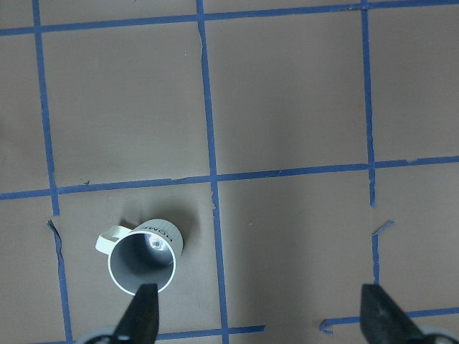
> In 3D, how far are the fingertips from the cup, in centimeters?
37.6cm
